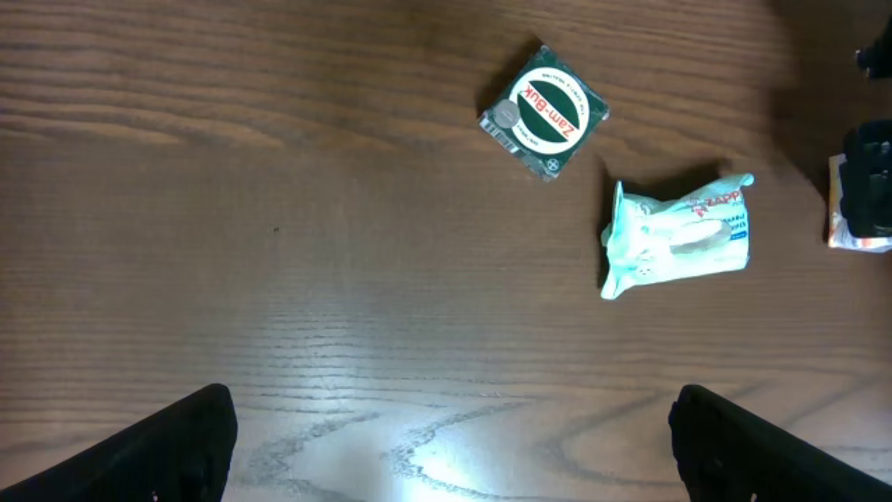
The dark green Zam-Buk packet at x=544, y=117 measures 6.2 centimeters across.
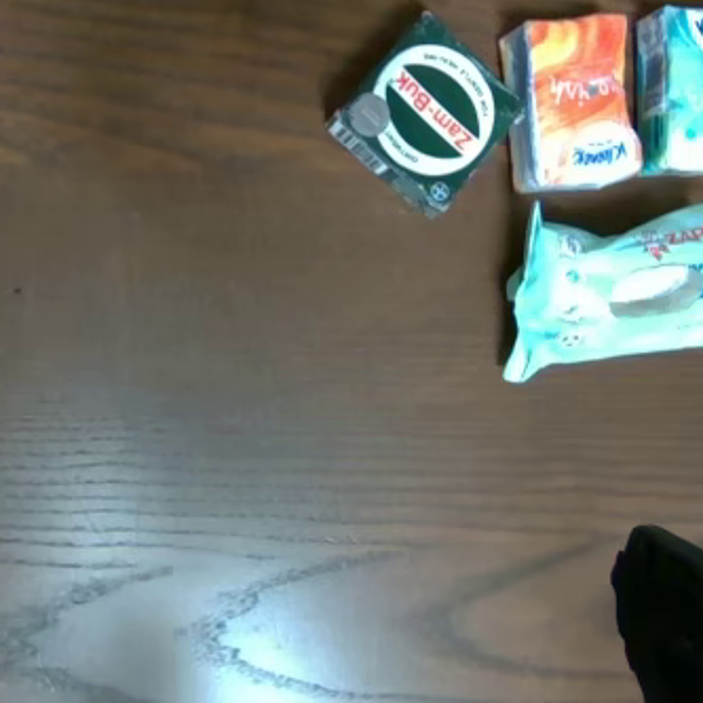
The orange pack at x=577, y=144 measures 4.6 centimeters across.
